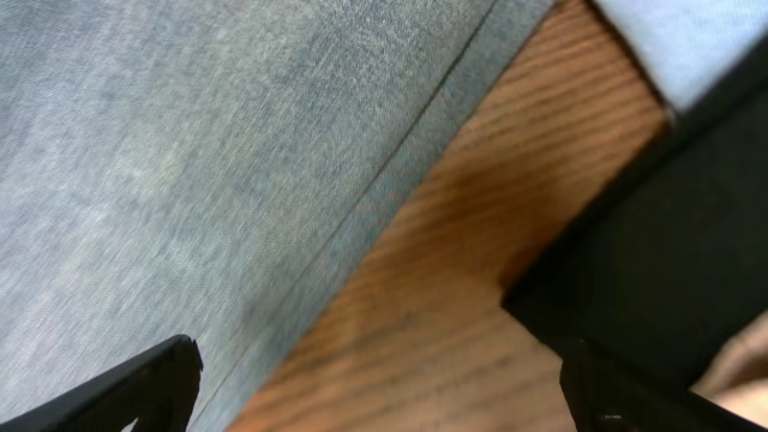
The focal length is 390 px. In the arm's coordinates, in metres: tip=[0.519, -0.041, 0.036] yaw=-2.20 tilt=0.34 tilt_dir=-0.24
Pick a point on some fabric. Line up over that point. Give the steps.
Fabric: pixel (228, 127)
Spot straight below the gripper: (395, 304)
Offset right in the picture ≈ -0.058 m
Offset up in the picture ≈ 0.059 m
Picture right, in the arm's axes = (cos(yaw), sin(yaw)) = (cos(-2.20), sin(-2.20)) = (-0.589, -0.808)
Picture up, in the arm's axes = (-sin(yaw), cos(yaw)) = (0.808, -0.589)
Move = offset right × picture right + offset up × picture up = -0.058 × (-0.589, -0.808) + 0.059 × (0.808, -0.589) = (0.082, 0.012) m
Goal = tip + move = (0.519, -0.041) + (0.082, 0.012) = (0.601, -0.029) m
Distance to move = √(0.082² + 0.012²) = 0.083 m
Lined up to begin with (within 0.02 m)? 0.083 ≥ 0.02, so no
